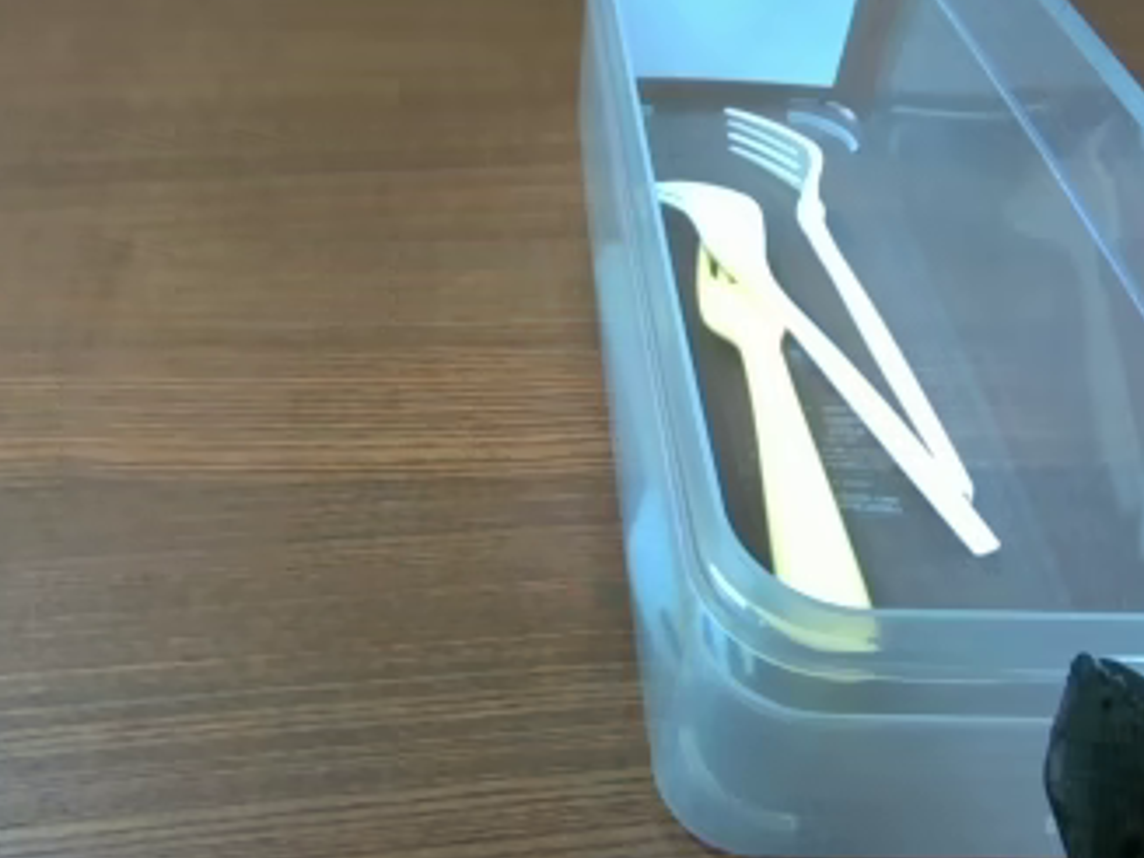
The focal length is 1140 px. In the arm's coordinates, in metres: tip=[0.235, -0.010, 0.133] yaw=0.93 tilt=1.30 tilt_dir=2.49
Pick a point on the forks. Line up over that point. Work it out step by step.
Forks: pixel (774, 407)
Where the gripper would land: below the image
Offset right in the image ≈ 0.082 m
Offset up in the image ≈ 0.174 m
Image right, in the arm's axes = (cos(yaw), sin(yaw)) = (cos(0.93), sin(0.93)) = (0.598, 0.802)
Image up, in the arm's axes = (-sin(yaw), cos(yaw)) = (-0.802, 0.598)
Move = offset right × image right + offset up × image up = 0.082 × (0.598, 0.802) + 0.174 × (-0.802, 0.598) = (-0.091, 0.170) m
Goal = tip + move = (0.235, -0.010) + (-0.091, 0.170) = (0.144, 0.160) m
Distance to move = √((-0.091)² + 0.170²) = 0.193 m
Lined up before moving (within 0.02 m)? 0.193 ≥ 0.02, so no
